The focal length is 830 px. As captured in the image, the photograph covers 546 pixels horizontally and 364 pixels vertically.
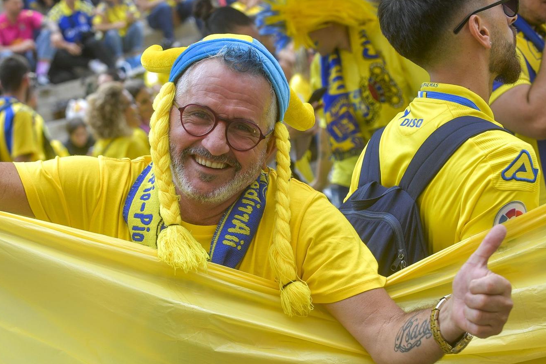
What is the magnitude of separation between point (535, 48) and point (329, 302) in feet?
6.15

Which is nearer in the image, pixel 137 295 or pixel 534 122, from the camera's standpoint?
pixel 137 295

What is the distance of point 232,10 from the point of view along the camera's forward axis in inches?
230

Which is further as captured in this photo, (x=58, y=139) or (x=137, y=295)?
(x=58, y=139)

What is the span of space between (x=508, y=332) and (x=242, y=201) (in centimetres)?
81

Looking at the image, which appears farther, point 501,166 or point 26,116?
point 26,116

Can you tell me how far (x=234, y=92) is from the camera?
2.44 meters

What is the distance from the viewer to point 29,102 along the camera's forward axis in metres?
7.26

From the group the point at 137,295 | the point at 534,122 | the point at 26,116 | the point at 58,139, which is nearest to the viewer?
the point at 137,295

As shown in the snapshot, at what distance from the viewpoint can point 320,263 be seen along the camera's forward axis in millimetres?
2309

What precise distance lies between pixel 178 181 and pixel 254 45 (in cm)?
48

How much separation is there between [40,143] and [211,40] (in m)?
4.62

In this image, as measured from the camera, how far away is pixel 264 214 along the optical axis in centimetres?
250

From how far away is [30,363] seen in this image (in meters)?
2.28

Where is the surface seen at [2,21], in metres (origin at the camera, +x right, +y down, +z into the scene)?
(-4.04, -2.40, 12.28)

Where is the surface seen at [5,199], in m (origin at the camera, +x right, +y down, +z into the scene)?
(-0.80, 0.05, 2.45)

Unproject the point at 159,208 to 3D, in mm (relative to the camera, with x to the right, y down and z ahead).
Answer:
(-333, 79, 2436)

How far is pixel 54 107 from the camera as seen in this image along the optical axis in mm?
11897

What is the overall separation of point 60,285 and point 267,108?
80 centimetres

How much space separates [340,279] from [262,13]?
3559mm

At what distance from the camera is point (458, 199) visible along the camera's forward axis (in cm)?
254

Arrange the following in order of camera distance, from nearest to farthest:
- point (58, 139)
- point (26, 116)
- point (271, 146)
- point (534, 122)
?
point (271, 146), point (534, 122), point (26, 116), point (58, 139)

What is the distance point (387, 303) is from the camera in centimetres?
226
